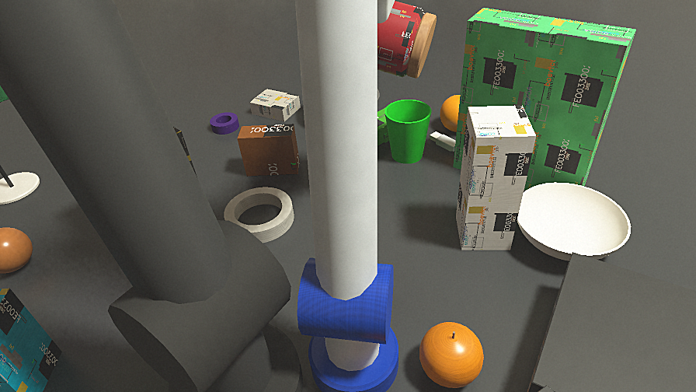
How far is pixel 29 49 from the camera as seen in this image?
0.865 feet

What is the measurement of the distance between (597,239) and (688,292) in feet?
0.52

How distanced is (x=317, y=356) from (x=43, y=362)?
32.6 centimetres

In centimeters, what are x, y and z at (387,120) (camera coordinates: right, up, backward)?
(6.7, 12.8, -80.4)

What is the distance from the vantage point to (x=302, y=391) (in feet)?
1.74

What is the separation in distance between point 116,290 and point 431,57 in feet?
2.90

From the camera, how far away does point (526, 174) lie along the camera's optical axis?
1.913ft

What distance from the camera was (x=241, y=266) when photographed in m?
0.41

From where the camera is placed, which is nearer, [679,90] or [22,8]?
[22,8]

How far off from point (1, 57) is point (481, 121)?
475mm

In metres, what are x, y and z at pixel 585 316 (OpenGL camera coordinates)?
(0.252, -0.128, -0.500)

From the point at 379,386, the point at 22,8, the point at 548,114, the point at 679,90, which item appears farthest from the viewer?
the point at 679,90

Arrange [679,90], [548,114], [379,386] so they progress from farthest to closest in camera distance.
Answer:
[679,90]
[548,114]
[379,386]

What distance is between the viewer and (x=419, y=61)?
58.0 centimetres

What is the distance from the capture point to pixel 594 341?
477 millimetres

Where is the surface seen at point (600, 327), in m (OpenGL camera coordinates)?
(0.263, -0.136, -0.489)

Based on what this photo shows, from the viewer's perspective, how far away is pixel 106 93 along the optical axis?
11.50 inches

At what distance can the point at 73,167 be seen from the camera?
0.31 m

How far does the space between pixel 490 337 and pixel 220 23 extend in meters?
1.27

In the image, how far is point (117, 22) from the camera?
0.981ft

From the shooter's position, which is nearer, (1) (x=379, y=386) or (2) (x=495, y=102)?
(1) (x=379, y=386)

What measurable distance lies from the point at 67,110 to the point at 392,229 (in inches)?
19.91

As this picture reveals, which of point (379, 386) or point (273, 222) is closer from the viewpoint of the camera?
point (379, 386)
